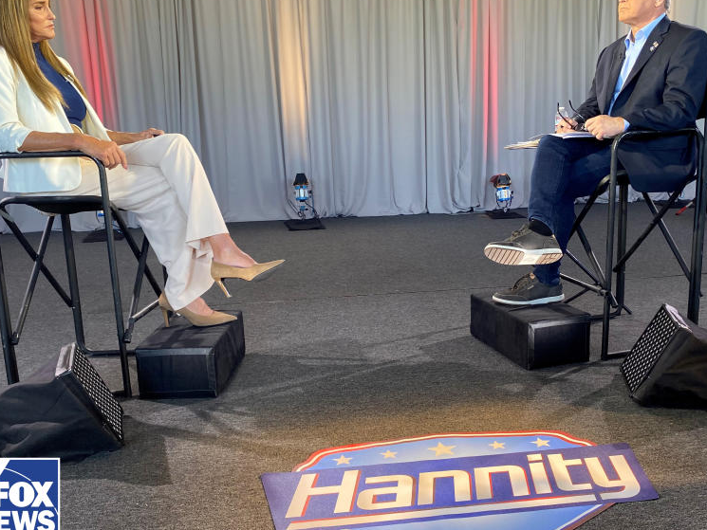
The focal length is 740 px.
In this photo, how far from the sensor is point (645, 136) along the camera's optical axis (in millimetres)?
2310

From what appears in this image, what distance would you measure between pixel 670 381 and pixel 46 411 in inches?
62.3

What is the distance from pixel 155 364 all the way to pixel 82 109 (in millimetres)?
886

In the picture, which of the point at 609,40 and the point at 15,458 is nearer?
the point at 15,458

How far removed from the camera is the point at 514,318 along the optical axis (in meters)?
2.37

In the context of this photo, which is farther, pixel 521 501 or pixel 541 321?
pixel 541 321

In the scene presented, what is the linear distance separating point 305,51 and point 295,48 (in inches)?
3.5

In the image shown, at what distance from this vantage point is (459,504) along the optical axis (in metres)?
1.54

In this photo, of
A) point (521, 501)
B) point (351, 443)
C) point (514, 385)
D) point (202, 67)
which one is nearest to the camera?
point (521, 501)

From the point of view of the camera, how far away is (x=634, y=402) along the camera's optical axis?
2022 millimetres

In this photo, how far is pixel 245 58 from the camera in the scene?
5893 millimetres

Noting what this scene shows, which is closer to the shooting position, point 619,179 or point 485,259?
point 619,179

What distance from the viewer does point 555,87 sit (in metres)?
6.22

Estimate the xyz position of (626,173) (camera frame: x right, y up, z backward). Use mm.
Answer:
(882, 297, -2348)

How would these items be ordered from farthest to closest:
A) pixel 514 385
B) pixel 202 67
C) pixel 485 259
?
pixel 202 67 > pixel 485 259 > pixel 514 385

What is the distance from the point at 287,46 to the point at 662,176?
419 cm

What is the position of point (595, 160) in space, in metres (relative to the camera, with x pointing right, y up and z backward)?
(0.83, 0.36, -2.50)

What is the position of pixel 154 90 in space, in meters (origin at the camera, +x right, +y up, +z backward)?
(-1.57, 1.38, -5.83)

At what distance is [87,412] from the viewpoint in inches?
70.8

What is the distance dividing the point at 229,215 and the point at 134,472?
447cm

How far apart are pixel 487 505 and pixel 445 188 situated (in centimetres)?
487

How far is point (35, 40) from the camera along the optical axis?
7.45ft

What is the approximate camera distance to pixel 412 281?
372cm
